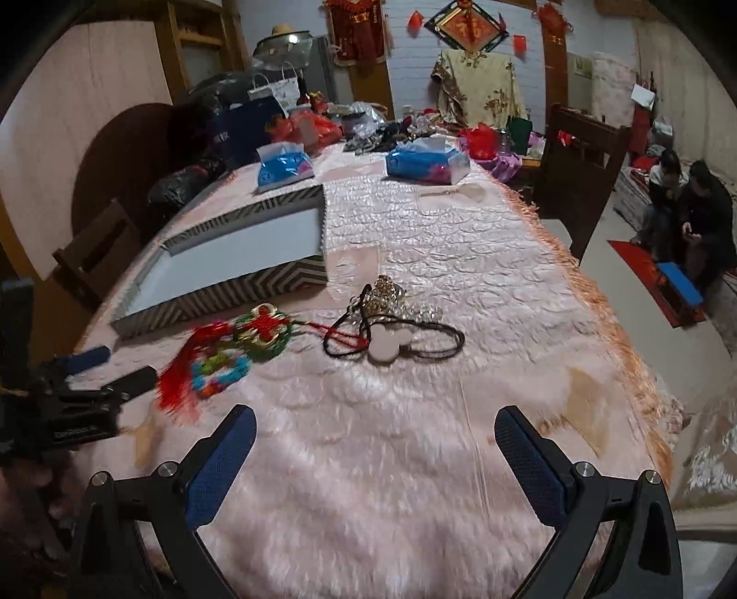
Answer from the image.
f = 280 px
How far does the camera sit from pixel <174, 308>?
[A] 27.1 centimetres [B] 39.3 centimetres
[A]
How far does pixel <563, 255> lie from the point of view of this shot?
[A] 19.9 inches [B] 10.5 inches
[B]
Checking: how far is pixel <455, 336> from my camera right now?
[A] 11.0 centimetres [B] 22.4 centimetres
[B]
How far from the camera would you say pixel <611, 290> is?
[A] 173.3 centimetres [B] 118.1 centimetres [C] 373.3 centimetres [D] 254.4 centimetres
[B]
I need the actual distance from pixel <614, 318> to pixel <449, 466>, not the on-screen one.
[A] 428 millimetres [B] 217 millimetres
[B]
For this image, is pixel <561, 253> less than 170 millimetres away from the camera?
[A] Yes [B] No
[B]
